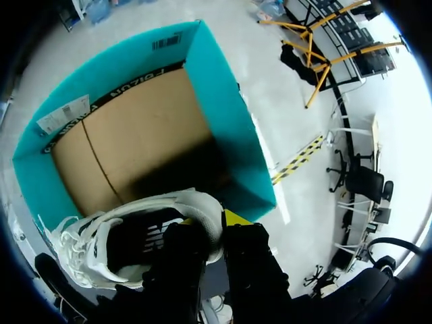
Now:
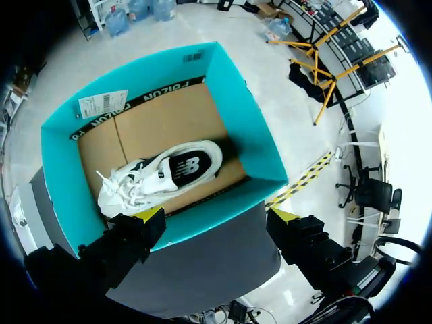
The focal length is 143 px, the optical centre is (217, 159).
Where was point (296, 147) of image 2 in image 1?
[287, 130]
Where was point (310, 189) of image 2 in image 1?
[300, 173]
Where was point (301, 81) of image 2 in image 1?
[293, 63]
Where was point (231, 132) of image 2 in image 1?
[216, 132]
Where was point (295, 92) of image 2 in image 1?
[286, 74]
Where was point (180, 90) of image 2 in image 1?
[154, 79]
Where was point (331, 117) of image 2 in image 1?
[324, 100]
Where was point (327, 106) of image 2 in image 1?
[320, 90]
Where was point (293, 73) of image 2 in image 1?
[285, 54]
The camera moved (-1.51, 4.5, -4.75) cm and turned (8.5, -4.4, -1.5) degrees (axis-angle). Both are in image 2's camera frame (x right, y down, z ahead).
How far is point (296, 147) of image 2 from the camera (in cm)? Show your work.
Match in image 1: (287, 130)
Lens distortion: too large to triangulate
Estimated depth ≈ 135.0 cm
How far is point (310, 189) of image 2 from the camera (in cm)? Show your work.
Match in image 1: (300, 173)
Lens distortion: too large to triangulate
Estimated depth ≈ 135.9 cm
